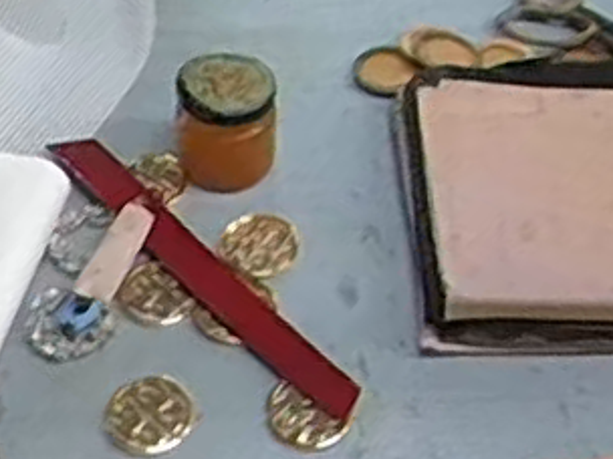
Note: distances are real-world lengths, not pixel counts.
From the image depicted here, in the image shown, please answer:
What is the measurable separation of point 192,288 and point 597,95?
0.27 metres

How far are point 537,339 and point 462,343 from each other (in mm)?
40

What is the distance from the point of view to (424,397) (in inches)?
23.47

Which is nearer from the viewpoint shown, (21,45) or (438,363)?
(438,363)

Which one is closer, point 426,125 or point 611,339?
point 611,339

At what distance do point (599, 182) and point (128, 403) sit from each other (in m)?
0.29

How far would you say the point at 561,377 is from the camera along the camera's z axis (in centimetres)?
60.9

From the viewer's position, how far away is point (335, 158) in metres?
0.70

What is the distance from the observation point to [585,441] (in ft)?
1.91

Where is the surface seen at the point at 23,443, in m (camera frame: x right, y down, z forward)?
(-0.145, 0.110, 0.578)

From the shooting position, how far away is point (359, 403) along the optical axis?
23.24 inches

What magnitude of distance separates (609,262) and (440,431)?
13.1 centimetres

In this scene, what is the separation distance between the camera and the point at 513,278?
0.60 meters

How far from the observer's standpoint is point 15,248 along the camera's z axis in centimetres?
63.4

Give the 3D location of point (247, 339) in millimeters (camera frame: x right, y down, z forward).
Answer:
(-33, 60, 619)

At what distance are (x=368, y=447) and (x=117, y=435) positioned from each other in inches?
5.10

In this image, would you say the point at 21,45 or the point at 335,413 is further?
the point at 21,45

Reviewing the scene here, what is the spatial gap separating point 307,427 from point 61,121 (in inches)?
10.72

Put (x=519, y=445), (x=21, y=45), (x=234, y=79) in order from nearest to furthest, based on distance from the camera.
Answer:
(x=519, y=445) → (x=234, y=79) → (x=21, y=45)

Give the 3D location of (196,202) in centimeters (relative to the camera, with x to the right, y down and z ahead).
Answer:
(-6.7, -1.7, 68.4)

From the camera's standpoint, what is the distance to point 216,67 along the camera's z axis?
0.66m

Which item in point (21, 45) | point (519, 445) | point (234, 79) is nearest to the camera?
point (519, 445)

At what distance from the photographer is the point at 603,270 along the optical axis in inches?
23.75
